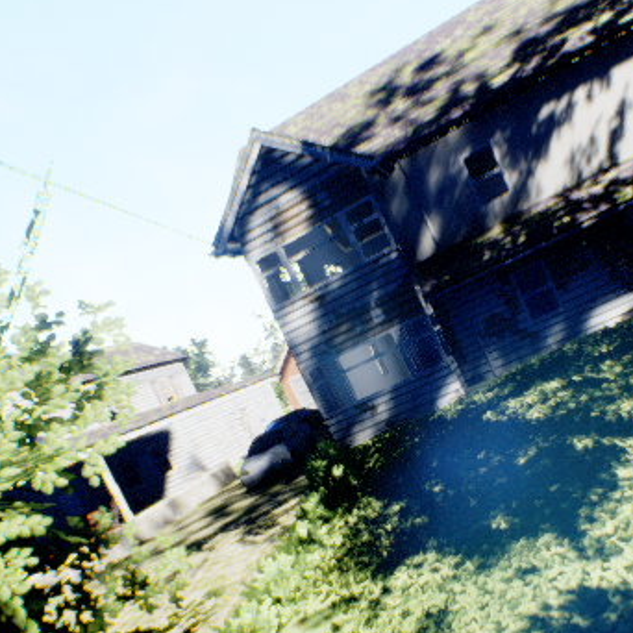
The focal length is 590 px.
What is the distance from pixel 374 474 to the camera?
12.7m

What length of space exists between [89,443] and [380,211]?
15432 millimetres

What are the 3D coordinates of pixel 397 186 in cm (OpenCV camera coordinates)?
(243, -365, 1759)

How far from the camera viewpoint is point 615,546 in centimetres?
611

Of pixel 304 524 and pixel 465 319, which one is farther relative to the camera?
pixel 465 319

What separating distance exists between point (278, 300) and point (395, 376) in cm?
969

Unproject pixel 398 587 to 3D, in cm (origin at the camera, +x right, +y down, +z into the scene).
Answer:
(111, 368, 753)

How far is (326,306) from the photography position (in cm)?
1740

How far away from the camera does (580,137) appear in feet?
51.5

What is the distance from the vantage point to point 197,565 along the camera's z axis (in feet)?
45.5

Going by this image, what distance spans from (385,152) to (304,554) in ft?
38.4

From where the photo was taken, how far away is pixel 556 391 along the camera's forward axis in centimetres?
1188

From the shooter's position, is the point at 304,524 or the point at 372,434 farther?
the point at 372,434

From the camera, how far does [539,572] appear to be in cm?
627

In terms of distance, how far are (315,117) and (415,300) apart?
9398mm

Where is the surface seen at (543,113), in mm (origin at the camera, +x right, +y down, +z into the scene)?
(6145, -5348, 16030)

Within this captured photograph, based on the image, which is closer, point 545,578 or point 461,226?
point 545,578

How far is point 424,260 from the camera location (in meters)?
17.4

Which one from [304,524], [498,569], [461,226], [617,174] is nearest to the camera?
[498,569]

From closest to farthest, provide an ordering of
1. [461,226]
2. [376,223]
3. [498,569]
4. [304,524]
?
[498,569] → [304,524] → [461,226] → [376,223]

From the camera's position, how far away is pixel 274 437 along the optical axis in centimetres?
2173

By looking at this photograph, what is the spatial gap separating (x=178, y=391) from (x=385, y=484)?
28.7 m

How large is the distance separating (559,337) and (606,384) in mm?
5615
